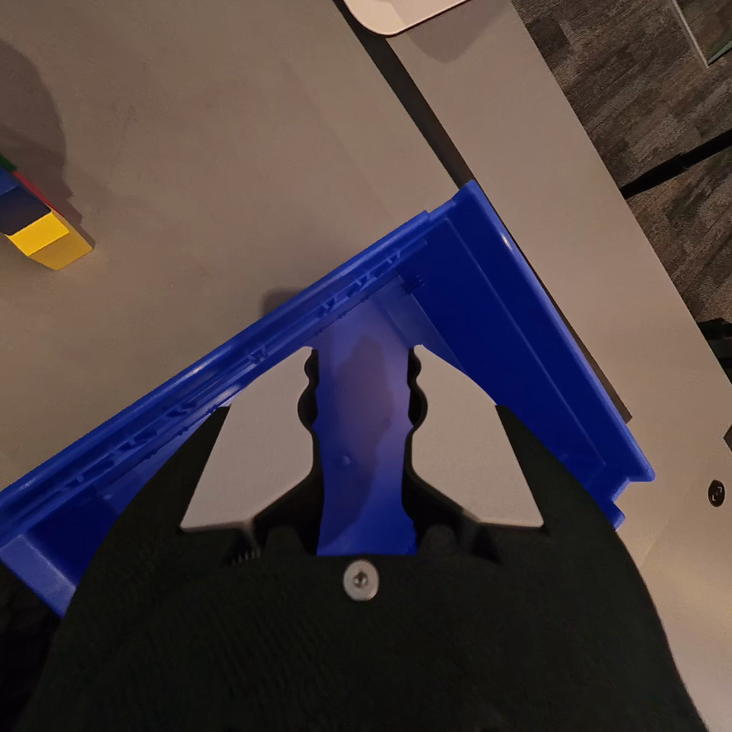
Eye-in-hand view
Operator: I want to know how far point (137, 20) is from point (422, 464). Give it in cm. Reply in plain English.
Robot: Point (422, 464) lies at a distance from point (137, 20) of about 34.3 cm.
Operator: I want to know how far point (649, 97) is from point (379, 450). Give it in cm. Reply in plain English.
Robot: Point (379, 450) lies at a distance from point (649, 97) of about 225.9 cm.
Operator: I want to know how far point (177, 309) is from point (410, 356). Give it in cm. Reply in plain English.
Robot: Point (410, 356) lies at a distance from point (177, 309) of about 17.8 cm.
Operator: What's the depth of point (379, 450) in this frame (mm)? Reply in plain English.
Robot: Looking through the camera, point (379, 450) is about 246 mm away.
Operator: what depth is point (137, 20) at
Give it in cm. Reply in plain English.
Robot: In this image, the depth of point (137, 20) is roughly 21.2 cm.
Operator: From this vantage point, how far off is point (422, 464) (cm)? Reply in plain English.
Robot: Point (422, 464) is at a depth of 7.5 cm.
